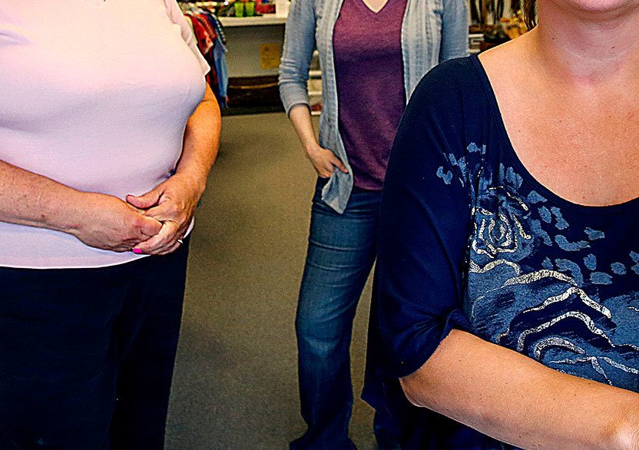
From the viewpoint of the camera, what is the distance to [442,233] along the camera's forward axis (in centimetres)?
89

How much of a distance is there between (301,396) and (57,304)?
3.85 ft

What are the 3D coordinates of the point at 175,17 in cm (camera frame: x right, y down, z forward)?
(-32, -46, 165)

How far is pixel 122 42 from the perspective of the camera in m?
1.42

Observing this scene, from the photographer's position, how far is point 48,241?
139cm

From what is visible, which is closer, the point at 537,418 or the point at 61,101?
the point at 537,418

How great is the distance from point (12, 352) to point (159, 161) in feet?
1.37

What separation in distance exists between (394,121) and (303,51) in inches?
16.4

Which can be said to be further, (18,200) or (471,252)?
(18,200)

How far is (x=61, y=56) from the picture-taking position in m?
1.33

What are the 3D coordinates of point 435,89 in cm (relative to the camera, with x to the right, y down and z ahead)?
(15, -17, 94)

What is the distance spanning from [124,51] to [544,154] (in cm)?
86

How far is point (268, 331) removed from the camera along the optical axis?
3.52 meters

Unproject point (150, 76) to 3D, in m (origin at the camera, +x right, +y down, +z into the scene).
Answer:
(-0.32, -0.29, 1.44)

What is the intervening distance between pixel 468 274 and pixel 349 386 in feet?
5.13

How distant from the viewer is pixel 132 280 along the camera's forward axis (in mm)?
1543

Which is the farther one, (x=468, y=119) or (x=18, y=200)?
(x=18, y=200)

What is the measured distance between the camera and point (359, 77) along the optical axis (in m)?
2.21

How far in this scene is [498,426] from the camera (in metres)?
0.84

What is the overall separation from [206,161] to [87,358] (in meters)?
0.46

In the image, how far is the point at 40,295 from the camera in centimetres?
141
